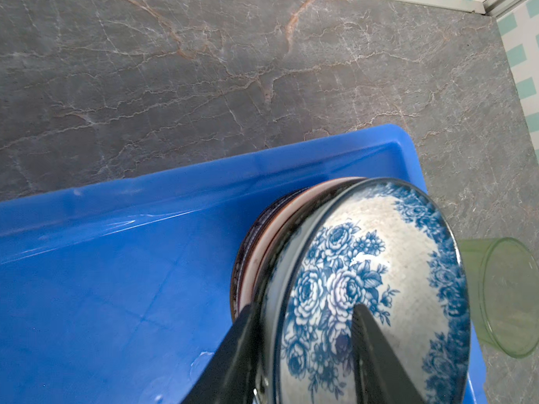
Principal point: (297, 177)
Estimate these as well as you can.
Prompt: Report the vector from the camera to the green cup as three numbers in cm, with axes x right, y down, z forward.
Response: (15.5, 7.4, 20.4)

